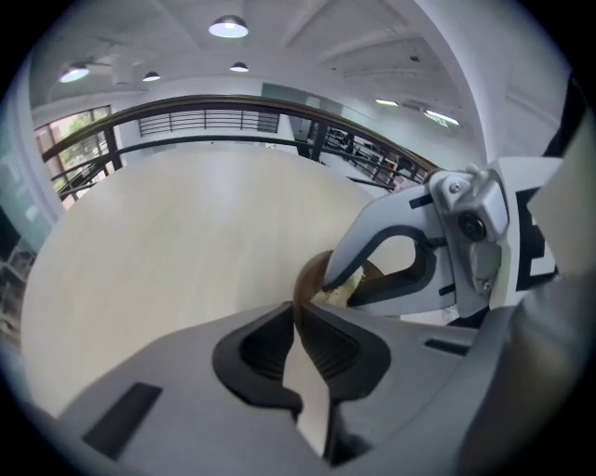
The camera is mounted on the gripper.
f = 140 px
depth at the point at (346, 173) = 359.5 cm
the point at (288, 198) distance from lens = 30.3 cm
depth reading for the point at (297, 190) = 33.9 cm
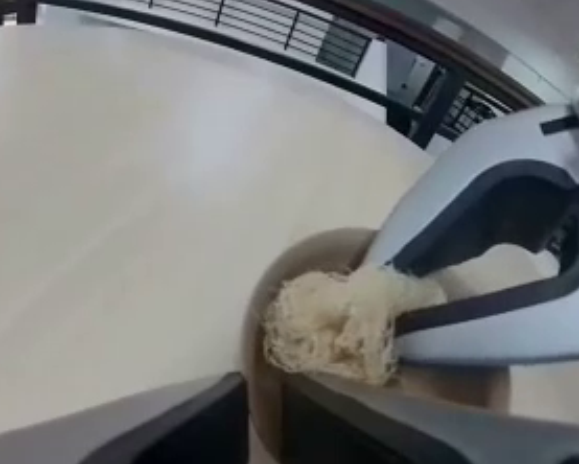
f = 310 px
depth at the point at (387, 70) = 477.5 cm
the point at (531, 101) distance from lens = 77.9 cm
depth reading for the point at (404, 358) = 11.2 cm
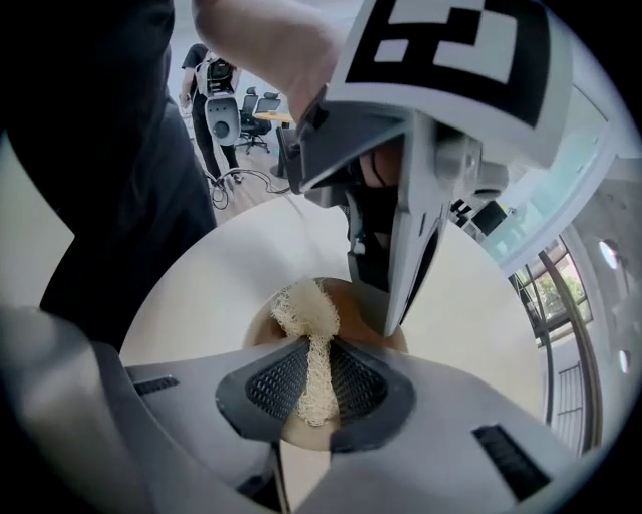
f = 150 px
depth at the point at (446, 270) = 25.7 cm
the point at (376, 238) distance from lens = 9.8 cm
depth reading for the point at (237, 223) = 20.9 cm
